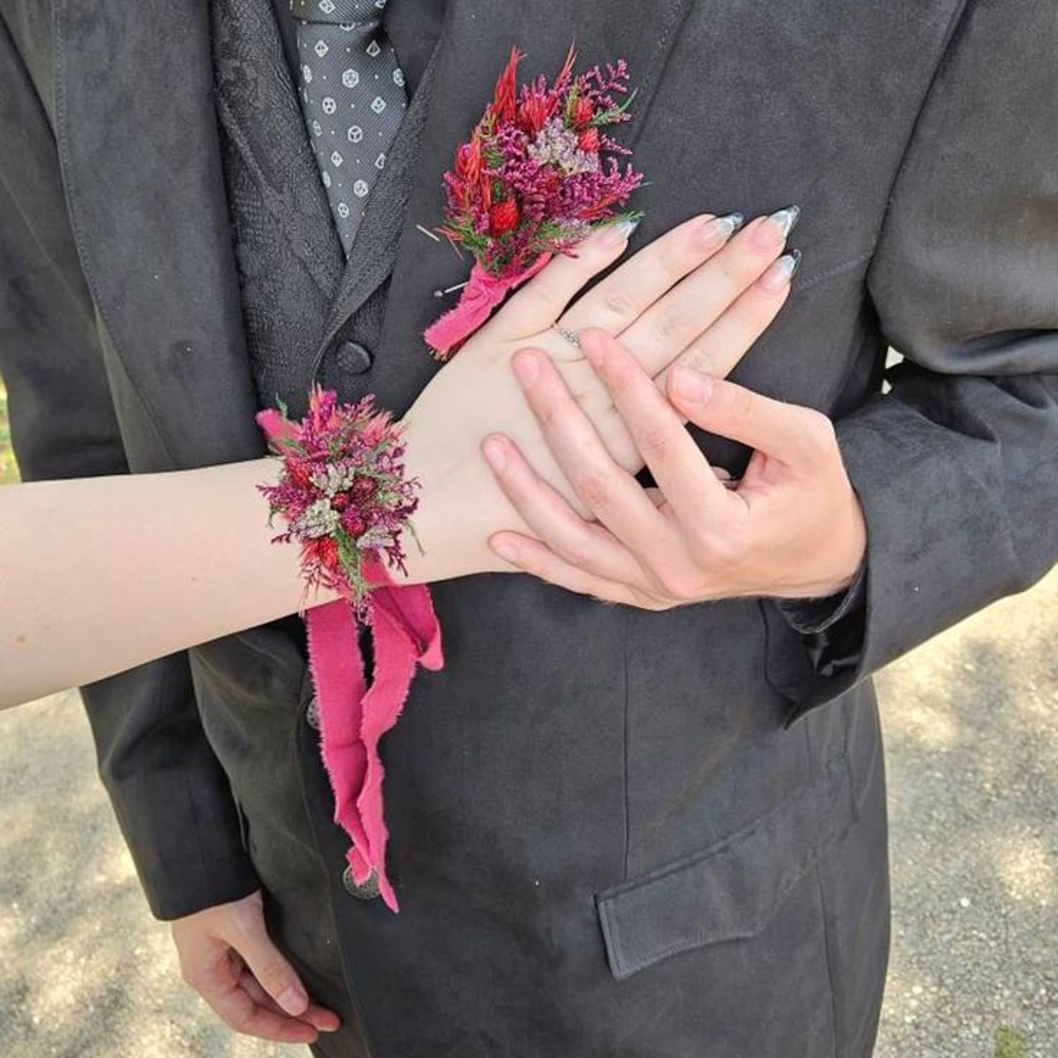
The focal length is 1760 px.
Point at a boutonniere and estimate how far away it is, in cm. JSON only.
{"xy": [534, 183], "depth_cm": 65.9}
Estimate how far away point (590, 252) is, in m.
0.670
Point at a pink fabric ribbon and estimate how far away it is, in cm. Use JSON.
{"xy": [364, 702], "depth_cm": 74.0}
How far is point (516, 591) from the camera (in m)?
0.737
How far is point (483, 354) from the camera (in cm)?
68.8
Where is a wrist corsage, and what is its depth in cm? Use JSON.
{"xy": [352, 559], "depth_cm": 69.0}
